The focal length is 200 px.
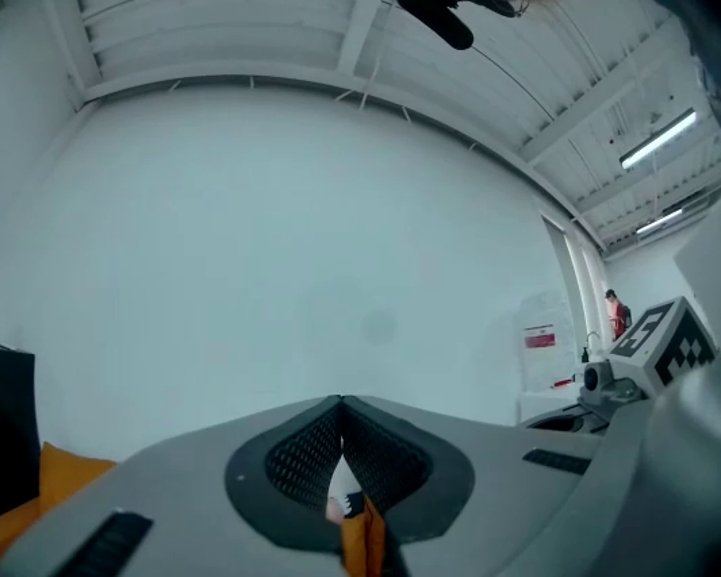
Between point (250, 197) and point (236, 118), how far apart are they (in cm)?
60.8

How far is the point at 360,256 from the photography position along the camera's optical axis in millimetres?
752

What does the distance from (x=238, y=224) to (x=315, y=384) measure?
584mm

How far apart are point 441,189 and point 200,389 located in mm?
1430

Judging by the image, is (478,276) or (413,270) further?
(478,276)

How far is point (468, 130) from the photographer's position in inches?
54.06

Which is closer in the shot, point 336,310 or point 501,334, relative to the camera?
point 336,310

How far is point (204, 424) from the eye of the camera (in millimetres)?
394

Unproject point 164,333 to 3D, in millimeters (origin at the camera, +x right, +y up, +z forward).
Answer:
(-557, -124, 423)

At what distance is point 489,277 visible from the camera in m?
1.017

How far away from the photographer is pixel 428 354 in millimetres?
730

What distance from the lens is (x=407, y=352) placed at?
701 millimetres

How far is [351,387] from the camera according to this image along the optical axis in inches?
23.19

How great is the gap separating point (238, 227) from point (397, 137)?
115.2cm

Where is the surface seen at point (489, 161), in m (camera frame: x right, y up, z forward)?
(1.249, 1.214, 1.655)

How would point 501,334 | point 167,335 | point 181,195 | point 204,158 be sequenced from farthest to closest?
point 501,334 > point 204,158 > point 181,195 > point 167,335

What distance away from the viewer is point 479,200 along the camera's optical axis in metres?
1.258

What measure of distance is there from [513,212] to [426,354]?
1.505m

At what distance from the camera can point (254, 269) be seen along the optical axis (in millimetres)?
589

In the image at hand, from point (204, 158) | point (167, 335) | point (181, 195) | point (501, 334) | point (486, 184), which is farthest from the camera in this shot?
point (486, 184)

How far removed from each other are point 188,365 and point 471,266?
1215 mm

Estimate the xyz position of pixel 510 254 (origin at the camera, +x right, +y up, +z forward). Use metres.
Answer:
(0.982, 0.226, 1.197)

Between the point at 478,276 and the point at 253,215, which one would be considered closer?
the point at 253,215
